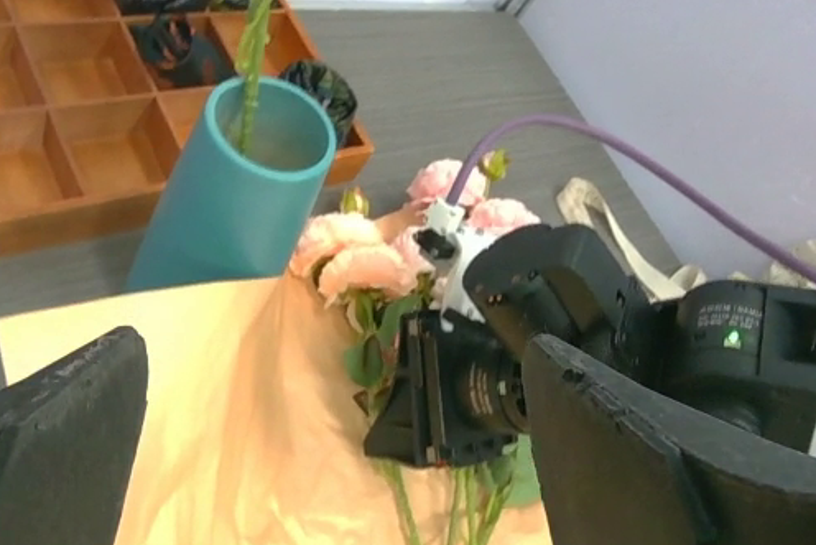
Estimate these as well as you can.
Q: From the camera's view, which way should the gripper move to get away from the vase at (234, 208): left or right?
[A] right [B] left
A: [A]
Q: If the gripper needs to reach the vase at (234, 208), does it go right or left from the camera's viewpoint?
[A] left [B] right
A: [A]
